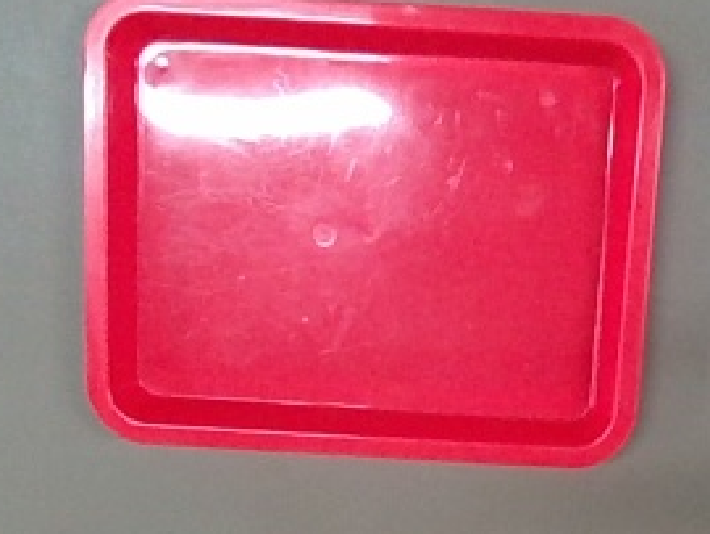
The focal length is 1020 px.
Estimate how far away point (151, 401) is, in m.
0.634
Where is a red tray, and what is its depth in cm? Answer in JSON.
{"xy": [369, 214], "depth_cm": 62.1}
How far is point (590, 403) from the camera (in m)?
0.641
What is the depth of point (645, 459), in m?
0.655
